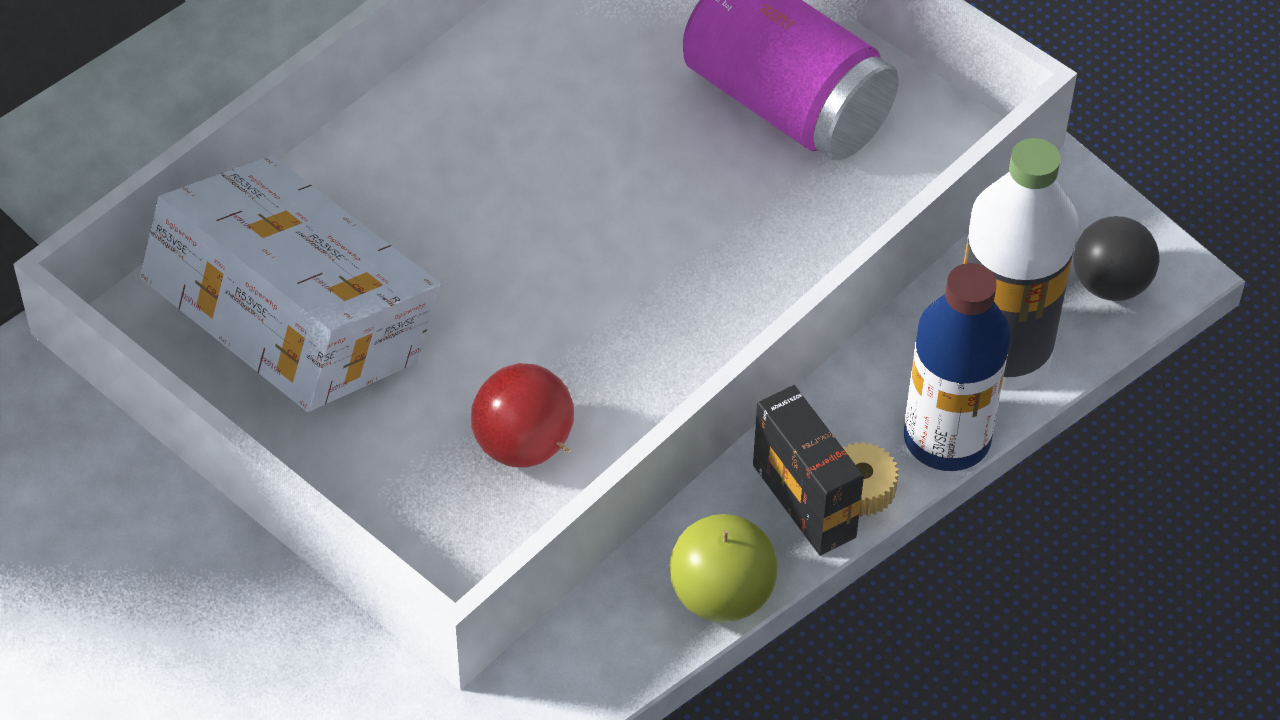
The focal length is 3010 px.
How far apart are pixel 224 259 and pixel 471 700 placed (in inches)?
12.81

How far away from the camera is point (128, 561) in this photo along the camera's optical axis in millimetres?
1892

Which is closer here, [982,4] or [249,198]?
[249,198]

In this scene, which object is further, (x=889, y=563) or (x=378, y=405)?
(x=889, y=563)

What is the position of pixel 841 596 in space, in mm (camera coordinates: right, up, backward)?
(199, -233, -2971)

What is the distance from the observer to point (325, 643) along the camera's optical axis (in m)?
1.86

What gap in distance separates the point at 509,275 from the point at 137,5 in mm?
310

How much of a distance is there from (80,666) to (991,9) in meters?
1.86

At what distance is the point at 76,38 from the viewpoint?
2004 millimetres

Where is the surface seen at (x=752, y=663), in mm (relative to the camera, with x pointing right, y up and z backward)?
(109, -295, -2924)

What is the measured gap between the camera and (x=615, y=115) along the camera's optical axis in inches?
83.23

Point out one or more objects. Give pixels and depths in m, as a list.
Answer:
- bottle (957, 372): 1.854 m

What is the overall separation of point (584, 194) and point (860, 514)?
0.32 meters

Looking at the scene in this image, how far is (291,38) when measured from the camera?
2.16 metres

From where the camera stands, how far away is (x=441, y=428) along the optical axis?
76.85 inches

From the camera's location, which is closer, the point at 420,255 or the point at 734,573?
the point at 734,573

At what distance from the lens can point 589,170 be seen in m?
2.08

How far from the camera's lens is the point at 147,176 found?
198.3 cm
